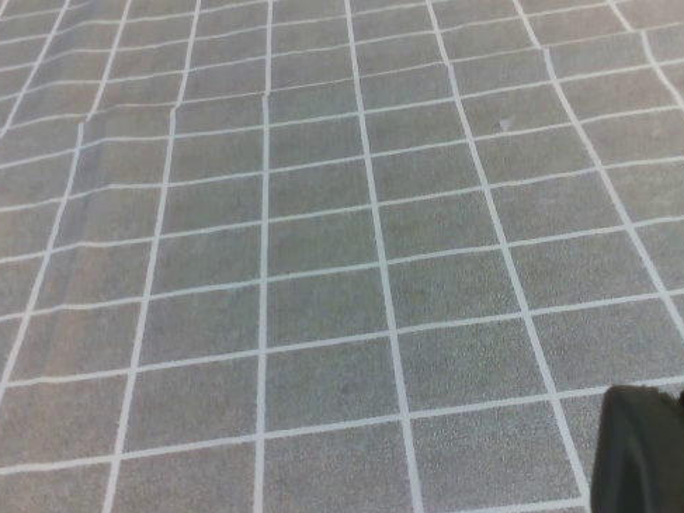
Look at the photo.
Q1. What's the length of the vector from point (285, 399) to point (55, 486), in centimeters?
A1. 8.0 cm

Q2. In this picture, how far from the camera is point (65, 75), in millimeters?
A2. 511 mm

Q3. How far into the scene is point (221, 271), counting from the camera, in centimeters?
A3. 35.2 cm

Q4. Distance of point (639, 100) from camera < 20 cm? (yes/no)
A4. no

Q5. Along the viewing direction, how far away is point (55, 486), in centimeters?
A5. 27.9 cm

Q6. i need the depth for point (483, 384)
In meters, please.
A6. 0.289 m

